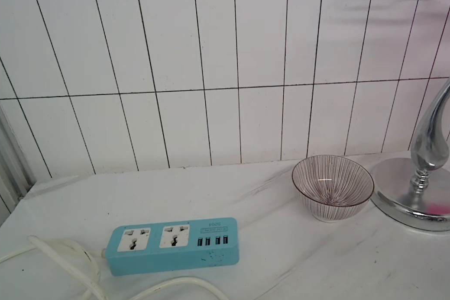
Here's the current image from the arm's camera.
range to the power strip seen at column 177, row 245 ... 13.6 in
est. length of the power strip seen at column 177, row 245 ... 6.1 in
